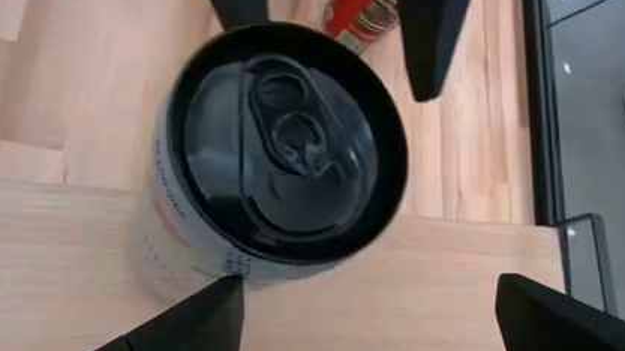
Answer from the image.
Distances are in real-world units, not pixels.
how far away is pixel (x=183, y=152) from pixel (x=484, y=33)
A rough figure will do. 22 inches
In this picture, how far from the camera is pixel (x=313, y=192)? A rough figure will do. 5 inches
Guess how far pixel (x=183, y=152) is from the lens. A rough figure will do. 4 inches
